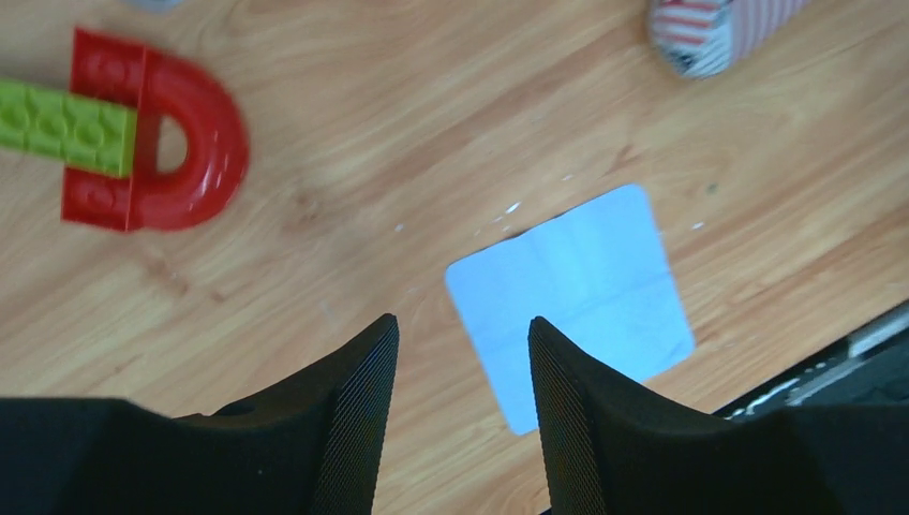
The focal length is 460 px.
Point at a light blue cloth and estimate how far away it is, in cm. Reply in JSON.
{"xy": [582, 273], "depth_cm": 30.2}
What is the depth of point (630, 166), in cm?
28.9
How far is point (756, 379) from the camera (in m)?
0.34
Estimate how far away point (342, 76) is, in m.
0.26
